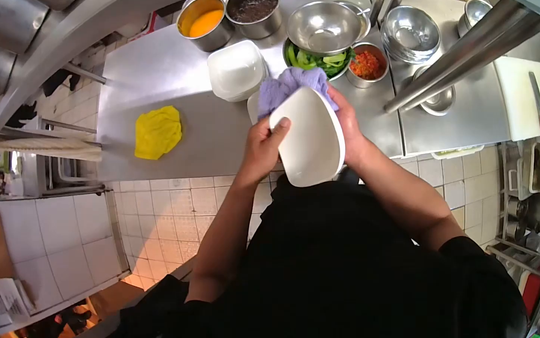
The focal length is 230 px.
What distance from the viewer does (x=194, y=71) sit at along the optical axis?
73.0cm

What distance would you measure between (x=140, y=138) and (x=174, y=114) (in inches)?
6.51

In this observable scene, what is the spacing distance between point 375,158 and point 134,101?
32.49 inches

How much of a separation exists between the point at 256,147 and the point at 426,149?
52.7 cm

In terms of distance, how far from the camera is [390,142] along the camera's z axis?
0.610 metres

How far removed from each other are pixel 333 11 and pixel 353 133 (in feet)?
0.980

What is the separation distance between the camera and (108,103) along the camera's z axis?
76.4 cm

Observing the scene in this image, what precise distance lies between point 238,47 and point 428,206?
590mm

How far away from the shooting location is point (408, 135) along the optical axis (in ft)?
1.923

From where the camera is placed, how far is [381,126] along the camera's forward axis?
2.021 feet

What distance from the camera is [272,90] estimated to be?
1.351ft

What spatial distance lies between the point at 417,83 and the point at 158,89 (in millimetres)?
802

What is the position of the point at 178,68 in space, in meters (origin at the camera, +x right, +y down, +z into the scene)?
(-0.340, -0.348, 0.725)

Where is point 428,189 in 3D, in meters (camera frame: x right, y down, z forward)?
(0.283, 0.044, 0.346)

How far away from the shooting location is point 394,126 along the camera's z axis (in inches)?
23.66

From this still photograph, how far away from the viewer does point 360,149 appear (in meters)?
0.383

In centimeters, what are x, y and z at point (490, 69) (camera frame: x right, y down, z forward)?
(77.9, -33.4, 47.6)

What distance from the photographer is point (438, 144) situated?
0.587 m
